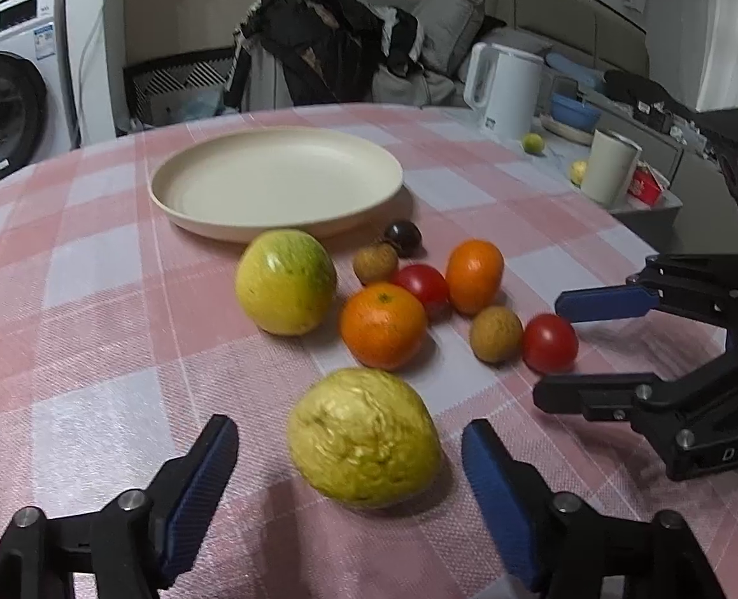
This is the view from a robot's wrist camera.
When you look at this picture and think about how far things are from the camera, which would you say is nearer, the spot at column 135, row 369 or the white kettle at column 505, row 89?
Going with the spot at column 135, row 369.
the camera and the wrinkled yellow fruit at column 363, row 437 less than 2 inches apart?
nope
How much distance separates the camera from the tomato at column 549, row 341?
Maybe 6.9 inches.
Could you work out the distance between the white kettle at column 505, row 89 and the wrinkled yellow fruit at column 363, row 437?
Looks like 35.0 inches.
distance camera the spot at column 193, row 495
The spot at column 193, row 495 sits about 2.9 inches away.
Depth to the cup at column 611, row 165, please.
I'd estimate 21.2 inches.
